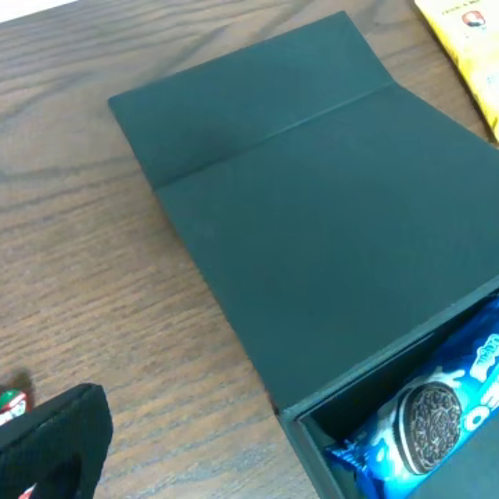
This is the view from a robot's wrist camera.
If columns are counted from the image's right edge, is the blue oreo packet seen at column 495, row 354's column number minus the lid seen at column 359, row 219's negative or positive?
negative
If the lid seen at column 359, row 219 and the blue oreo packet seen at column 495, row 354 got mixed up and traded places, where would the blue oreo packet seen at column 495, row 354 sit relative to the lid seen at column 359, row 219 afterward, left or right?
left
